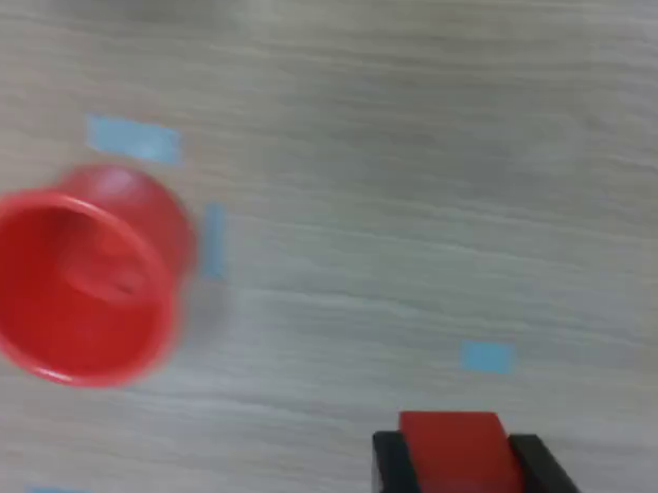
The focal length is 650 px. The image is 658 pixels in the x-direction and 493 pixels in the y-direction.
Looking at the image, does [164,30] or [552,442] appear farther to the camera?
[552,442]

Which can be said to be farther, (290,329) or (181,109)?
(290,329)

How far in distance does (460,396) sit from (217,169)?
19.3cm

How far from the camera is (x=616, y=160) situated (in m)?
0.32

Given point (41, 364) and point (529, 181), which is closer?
point (41, 364)

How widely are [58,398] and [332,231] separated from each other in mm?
202

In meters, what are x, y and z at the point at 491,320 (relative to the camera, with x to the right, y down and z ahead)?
(0.091, 0.041, 0.363)

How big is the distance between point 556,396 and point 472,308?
7.8 cm

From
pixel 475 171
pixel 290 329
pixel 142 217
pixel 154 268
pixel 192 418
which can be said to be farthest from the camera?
pixel 192 418

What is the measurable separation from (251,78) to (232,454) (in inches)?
9.24

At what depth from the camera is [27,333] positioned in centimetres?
31.5

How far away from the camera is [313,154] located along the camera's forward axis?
329 mm

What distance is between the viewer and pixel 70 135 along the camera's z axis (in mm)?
332

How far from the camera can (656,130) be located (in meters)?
0.32

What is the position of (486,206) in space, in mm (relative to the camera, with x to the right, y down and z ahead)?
(82, -21, 336)

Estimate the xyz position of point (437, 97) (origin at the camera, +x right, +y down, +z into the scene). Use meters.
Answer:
(0.052, -0.072, 0.315)

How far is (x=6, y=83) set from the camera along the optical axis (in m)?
0.32

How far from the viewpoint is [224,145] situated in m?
0.33

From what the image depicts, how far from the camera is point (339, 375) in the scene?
1.255ft

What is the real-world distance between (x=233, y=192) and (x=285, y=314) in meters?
0.08

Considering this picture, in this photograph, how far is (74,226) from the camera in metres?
0.35

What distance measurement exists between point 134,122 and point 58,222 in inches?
2.73

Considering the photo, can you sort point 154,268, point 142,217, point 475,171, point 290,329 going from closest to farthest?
point 154,268 < point 142,217 < point 475,171 < point 290,329
